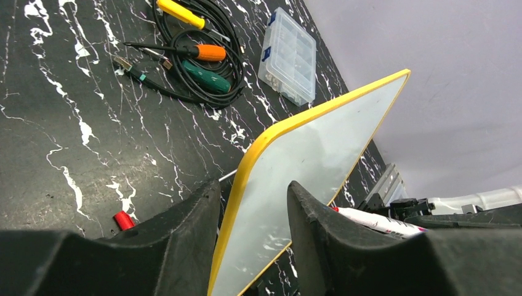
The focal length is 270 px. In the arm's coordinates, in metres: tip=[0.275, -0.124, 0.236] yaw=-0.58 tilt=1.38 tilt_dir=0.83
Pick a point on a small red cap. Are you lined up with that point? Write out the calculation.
Small red cap: pixel (123, 219)
Going straight down, the gripper lands at: (251, 182)
Gap right in the picture ≈ -0.007 m
Gap up in the picture ≈ 0.009 m (measured parallel to the ground, though from here the point appears below the landing spot)
Picture right, in the arm's axes = (cos(yaw), sin(yaw)) = (cos(-0.58), sin(-0.58)) = (0.836, -0.548)
Picture up, in the arm's axes = (-sin(yaw), cos(yaw)) = (0.548, 0.836)
Move = gap right × picture right + gap up × picture up = -0.007 × (0.836, -0.548) + 0.009 × (0.548, 0.836) = (-0.001, 0.011) m
Goal = tip + move = (0.275, -0.124) + (-0.001, 0.011) = (0.274, -0.113) m
Length of the move = √((-0.001)² + 0.011²) = 0.011 m
Lined up (within 0.02 m)? 0.011 < 0.02, so yes
